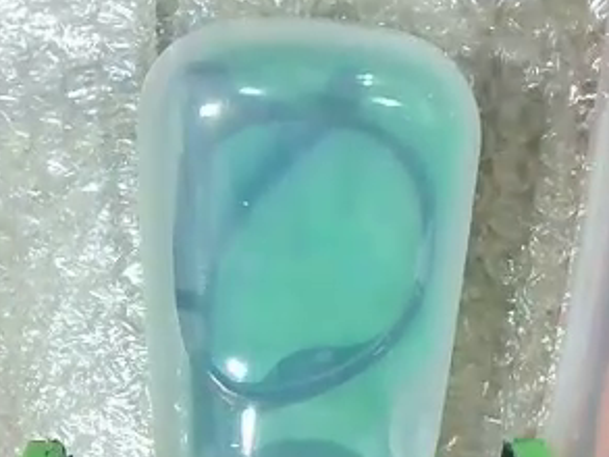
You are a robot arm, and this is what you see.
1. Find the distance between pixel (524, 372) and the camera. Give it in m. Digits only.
0.155
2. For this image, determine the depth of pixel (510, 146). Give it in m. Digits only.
0.142
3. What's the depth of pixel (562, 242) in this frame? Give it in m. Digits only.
0.145
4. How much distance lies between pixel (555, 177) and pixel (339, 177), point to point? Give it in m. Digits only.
0.043
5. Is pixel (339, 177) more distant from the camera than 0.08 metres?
yep
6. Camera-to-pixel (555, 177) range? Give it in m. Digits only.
0.142
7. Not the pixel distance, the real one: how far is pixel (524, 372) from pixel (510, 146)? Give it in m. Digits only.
0.050
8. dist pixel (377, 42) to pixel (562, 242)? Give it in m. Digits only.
0.054
